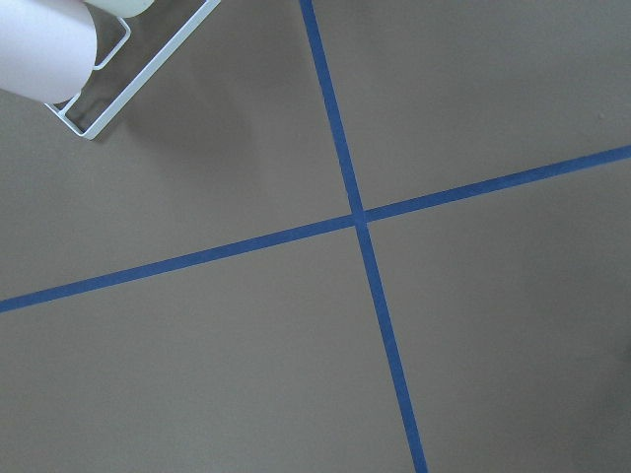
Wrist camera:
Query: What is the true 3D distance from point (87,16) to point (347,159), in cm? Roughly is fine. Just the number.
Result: 21
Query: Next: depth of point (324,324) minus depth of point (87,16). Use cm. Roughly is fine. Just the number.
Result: 9
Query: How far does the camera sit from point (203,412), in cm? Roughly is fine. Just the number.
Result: 39
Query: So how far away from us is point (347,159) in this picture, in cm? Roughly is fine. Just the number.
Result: 38
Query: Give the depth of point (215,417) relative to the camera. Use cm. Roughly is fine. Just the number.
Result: 38
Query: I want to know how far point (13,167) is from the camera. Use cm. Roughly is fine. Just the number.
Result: 39
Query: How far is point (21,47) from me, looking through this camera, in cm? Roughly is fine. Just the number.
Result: 27
